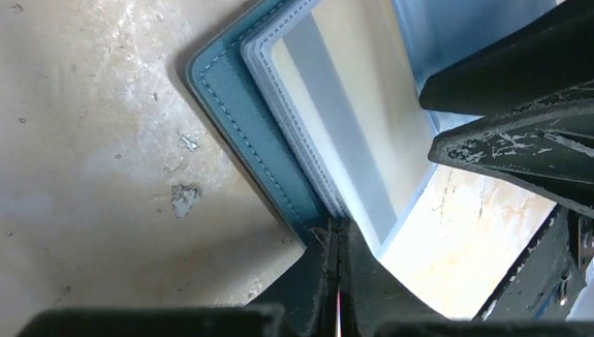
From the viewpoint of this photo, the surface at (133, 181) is 4.3 inches away.
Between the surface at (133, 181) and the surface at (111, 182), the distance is 0.2 inches.
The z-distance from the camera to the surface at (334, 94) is 5.2 inches.
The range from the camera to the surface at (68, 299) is 4.1 inches.
